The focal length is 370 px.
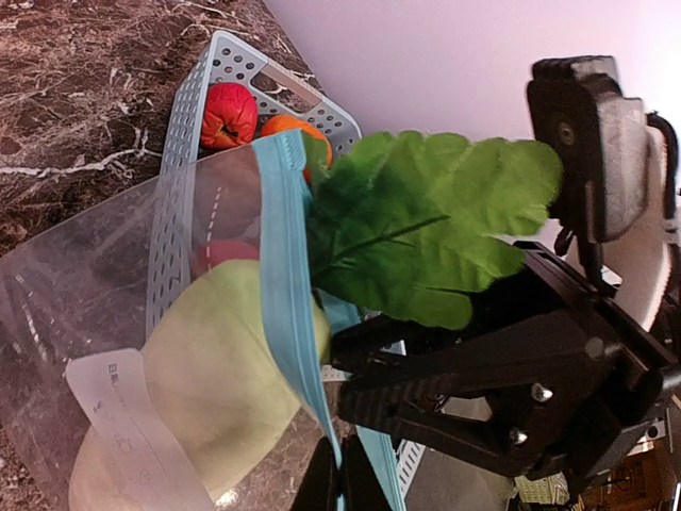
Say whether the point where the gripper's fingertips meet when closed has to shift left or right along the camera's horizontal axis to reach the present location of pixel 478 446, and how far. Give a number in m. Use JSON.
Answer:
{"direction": "right", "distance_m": 0.048}

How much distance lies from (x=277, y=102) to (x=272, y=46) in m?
0.233

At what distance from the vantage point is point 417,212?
108 mm

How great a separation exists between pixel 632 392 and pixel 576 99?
0.292ft

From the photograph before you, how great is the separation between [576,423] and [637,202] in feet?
0.246

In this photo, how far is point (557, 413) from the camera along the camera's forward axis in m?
0.094

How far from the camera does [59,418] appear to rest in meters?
0.160

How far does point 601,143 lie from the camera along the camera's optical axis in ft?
0.239

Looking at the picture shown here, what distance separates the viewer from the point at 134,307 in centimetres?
22.8

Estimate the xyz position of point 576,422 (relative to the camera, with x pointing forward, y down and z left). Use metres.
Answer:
(0.097, 0.057, -0.084)

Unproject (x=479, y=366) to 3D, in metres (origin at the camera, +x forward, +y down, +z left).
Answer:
(0.094, 0.031, -0.042)

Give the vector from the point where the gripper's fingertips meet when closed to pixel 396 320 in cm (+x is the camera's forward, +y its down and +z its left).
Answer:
(3.1, -3.2, -2.0)

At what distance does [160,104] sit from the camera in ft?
0.999

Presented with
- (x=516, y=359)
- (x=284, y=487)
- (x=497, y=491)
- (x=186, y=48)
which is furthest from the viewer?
(x=497, y=491)

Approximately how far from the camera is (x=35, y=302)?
175 millimetres

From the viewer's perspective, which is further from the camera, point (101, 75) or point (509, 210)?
point (101, 75)

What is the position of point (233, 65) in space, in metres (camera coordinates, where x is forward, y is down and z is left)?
(0.309, -0.183, 0.094)

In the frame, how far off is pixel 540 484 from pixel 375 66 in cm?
90.4

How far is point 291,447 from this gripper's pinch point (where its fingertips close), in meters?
0.205

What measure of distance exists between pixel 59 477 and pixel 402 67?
27.25 inches

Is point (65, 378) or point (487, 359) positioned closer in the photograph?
point (487, 359)

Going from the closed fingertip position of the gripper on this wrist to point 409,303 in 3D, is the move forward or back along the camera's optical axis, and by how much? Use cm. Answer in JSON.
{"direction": "forward", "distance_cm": 2.2}

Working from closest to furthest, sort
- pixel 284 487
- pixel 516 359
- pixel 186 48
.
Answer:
pixel 516 359 → pixel 284 487 → pixel 186 48

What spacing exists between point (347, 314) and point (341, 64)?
0.617 m

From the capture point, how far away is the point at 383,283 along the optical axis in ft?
0.381

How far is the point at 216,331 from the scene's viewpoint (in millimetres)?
119

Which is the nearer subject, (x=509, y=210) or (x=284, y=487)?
(x=509, y=210)
